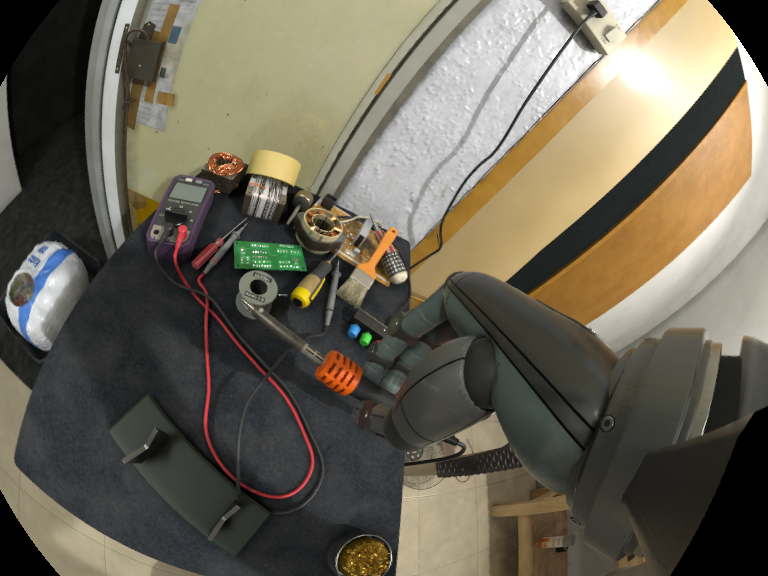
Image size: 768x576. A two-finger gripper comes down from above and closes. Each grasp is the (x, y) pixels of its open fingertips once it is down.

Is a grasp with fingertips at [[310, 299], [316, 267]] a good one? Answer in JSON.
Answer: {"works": false, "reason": "too_narrow"}

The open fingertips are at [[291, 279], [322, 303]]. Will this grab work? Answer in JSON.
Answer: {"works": true}

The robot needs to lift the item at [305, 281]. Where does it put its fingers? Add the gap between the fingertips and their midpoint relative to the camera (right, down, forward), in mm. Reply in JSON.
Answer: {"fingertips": [[297, 275], [325, 296]], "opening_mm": 45, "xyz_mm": [-93, -2, 325]}

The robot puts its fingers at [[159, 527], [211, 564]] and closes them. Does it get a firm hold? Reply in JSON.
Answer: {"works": false, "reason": "misses"}

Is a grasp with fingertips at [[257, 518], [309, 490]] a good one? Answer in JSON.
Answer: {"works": false, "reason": "finger_hits_object"}

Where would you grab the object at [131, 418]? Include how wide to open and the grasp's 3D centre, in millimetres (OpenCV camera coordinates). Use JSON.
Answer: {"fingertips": [[218, 454], [254, 487]], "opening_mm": 42, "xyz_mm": [-126, 156, 159]}

